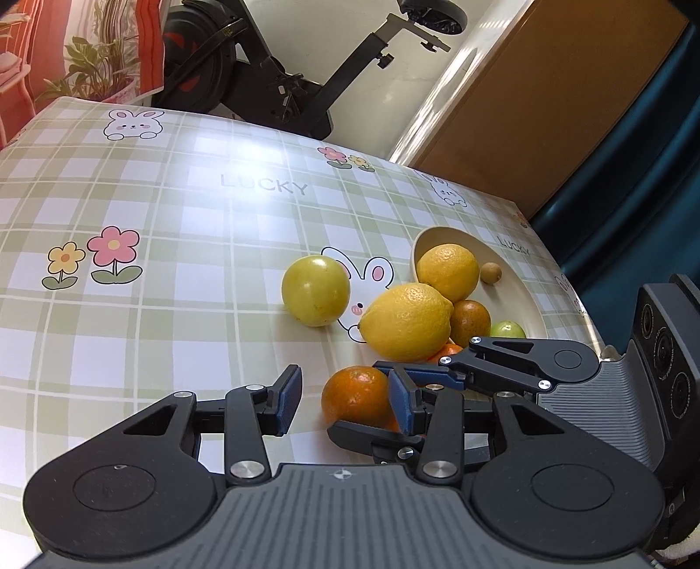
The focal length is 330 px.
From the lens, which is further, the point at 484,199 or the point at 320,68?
the point at 320,68

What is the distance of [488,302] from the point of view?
13.51 inches

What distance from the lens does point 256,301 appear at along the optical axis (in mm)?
221

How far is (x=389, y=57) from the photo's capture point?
74.6cm

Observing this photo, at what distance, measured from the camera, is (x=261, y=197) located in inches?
11.33

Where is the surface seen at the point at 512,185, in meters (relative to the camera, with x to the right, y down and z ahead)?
(0.391, -0.252, 0.651)

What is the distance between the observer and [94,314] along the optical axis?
0.521ft

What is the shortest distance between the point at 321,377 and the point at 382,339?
0.047 meters

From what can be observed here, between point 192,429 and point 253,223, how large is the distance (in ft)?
0.694

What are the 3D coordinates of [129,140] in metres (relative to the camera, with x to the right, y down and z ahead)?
(-0.219, -0.160, 0.257)

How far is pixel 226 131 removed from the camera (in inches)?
13.22

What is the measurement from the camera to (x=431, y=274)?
0.262 m

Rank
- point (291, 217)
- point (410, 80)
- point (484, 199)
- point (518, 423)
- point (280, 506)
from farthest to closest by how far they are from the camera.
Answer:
point (410, 80) → point (484, 199) → point (291, 217) → point (518, 423) → point (280, 506)

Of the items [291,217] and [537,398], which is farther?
[291,217]

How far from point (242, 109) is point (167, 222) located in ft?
3.165

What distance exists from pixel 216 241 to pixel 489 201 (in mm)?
536

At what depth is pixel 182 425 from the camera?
0.071 meters

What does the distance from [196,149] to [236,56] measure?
2.848 ft

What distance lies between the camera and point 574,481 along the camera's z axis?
0.146 ft

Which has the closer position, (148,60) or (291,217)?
(291,217)

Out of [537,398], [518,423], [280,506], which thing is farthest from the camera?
[537,398]

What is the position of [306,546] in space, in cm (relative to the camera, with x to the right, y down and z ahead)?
(-0.5, 3.8, 3.8)

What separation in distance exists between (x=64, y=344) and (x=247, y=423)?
0.152 m
